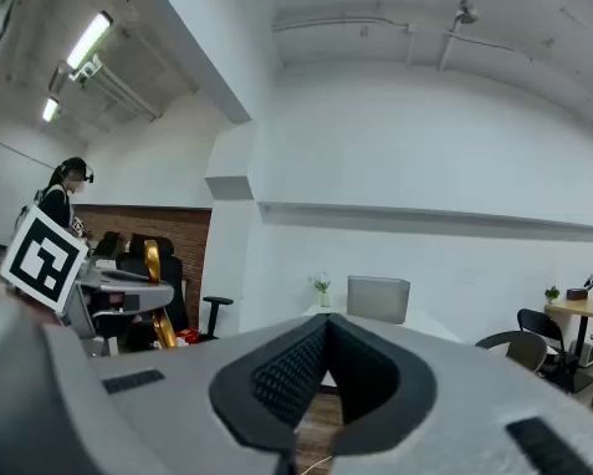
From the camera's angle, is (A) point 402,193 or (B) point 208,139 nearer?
(A) point 402,193

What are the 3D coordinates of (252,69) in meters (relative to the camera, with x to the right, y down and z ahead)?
(-0.421, -1.392, 1.234)

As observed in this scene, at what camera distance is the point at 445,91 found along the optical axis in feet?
3.635

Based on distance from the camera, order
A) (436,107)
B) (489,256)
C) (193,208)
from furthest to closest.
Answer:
(193,208) > (436,107) > (489,256)

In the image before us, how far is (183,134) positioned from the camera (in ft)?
6.455

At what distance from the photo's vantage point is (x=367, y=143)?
1.267 meters

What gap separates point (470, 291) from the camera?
103.1 centimetres

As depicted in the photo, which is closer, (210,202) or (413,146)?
(413,146)

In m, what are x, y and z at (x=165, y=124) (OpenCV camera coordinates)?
(-1.895, -1.514, 2.165)

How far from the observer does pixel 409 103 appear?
1.203m

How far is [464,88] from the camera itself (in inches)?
41.17

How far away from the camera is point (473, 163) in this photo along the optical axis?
99.1 centimetres

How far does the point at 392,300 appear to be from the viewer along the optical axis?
913mm

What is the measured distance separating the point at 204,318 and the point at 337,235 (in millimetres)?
1256

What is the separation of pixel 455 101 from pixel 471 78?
1.767 ft

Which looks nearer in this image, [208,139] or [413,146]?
[413,146]

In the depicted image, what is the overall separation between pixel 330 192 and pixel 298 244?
475 millimetres

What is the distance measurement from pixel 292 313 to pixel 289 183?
1.006 meters

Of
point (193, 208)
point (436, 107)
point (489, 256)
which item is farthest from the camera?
point (193, 208)

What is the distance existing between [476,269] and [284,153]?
5.924ft

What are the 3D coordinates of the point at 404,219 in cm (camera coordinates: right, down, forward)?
(81.2, -12.9, 126.0)

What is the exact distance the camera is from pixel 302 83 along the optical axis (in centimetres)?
154.7

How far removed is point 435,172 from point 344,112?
2.965 feet
